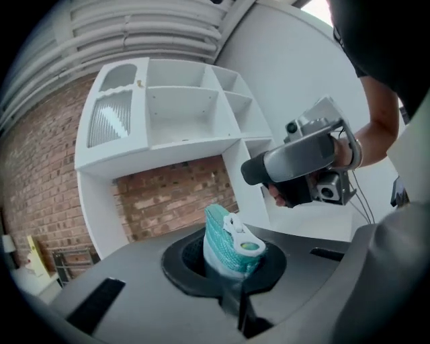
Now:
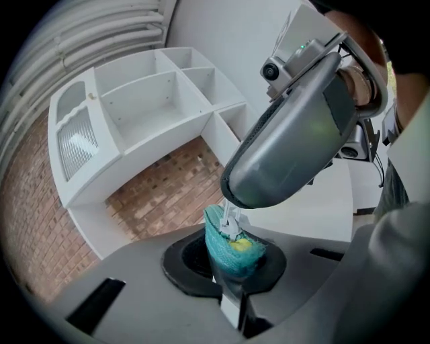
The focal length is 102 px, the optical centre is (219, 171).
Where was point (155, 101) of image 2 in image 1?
[192, 111]
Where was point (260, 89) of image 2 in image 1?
hidden
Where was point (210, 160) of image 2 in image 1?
[222, 179]
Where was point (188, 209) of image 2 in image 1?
[185, 219]
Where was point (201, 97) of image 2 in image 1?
[234, 122]
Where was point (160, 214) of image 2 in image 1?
[159, 213]
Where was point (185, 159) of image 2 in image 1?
[200, 171]
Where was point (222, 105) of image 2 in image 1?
[249, 135]
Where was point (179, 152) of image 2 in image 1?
[196, 163]
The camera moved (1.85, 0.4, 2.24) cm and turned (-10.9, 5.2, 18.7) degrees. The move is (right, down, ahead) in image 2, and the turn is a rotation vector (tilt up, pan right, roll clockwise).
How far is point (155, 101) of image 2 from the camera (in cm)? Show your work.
Match in image 1: (192, 111)
Lens distortion: too large to triangulate
Estimated depth ≈ 48.4 cm
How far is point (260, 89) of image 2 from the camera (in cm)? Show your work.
Match in image 1: hidden, so can't triangulate
Estimated depth ≈ 56.6 cm
